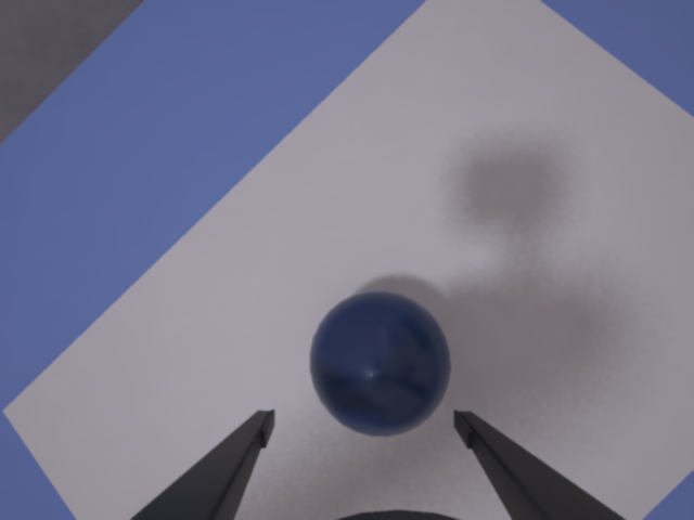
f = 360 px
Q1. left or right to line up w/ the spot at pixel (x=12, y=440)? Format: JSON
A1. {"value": "left"}

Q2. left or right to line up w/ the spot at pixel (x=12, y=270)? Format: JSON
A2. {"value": "left"}

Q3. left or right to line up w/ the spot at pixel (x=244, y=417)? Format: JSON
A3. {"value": "left"}

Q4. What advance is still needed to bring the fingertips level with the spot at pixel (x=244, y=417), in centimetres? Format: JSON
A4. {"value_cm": 7}

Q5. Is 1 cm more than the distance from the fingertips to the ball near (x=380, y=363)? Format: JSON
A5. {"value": false}

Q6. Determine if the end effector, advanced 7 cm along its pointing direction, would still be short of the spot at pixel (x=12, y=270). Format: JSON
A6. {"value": true}

